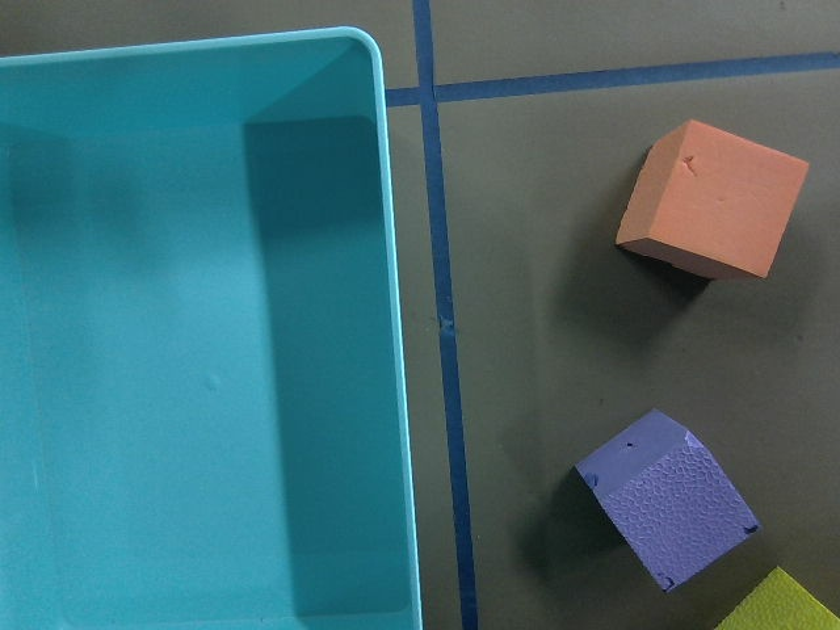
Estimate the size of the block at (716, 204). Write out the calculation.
Real size ≈ 8.1 cm
Endpoints: (638, 176), (784, 230)
Size in pixels = √((784 − 638)² + (230 − 176)²) = 156 px
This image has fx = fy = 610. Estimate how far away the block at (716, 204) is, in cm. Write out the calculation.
Depth = focal length × real size ÷ size in pixels = 610 × 8.1 ÷ 156 = 31.7 cm
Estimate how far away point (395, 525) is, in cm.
37.3
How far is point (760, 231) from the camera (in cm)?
30.0
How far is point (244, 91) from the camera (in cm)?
30.8
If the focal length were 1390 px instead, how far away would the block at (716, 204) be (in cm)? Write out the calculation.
Depth = focal length × real size ÷ size in pixels = 1390 × 8.1 ÷ 156 = 72.2 cm
